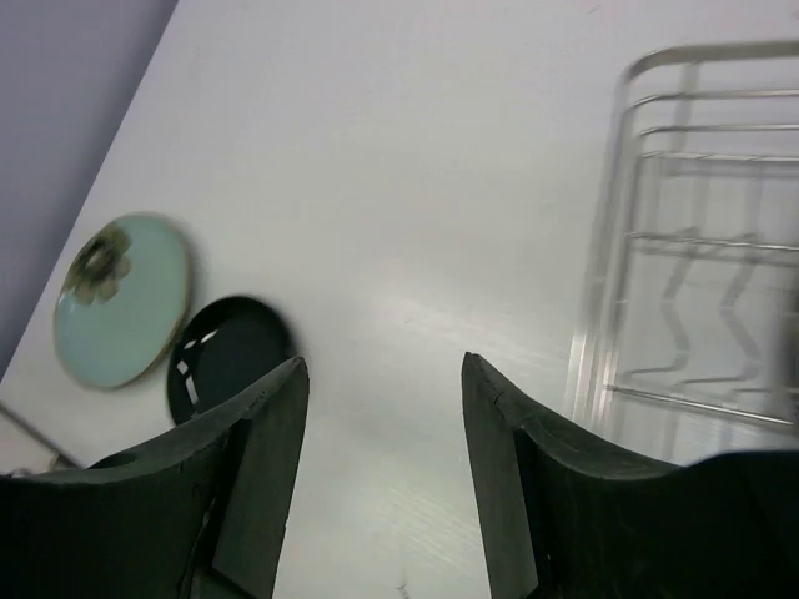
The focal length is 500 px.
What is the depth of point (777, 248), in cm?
32.3
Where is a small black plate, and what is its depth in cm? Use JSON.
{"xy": [237, 340], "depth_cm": 46.8}
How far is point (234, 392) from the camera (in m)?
0.455
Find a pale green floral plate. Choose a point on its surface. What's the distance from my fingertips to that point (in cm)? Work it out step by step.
Where the fingertips would meet: pixel (384, 367), depth ~ 14.9 cm
Pale green floral plate: pixel (122, 300), depth ~ 54.5 cm
Ahead = object depth - fingertip depth = 54.5 - 14.9 = 39.6 cm
Right of the fingertips ~ -30.5 cm
Down from the fingertips ~ -2.3 cm
Total distance = sqrt(ahead**2 + right**2 + down**2) = sqrt(39.6**2 + (-30.5)**2 + (-2.3)**2) = 50.0 cm
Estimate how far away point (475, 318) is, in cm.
39.2
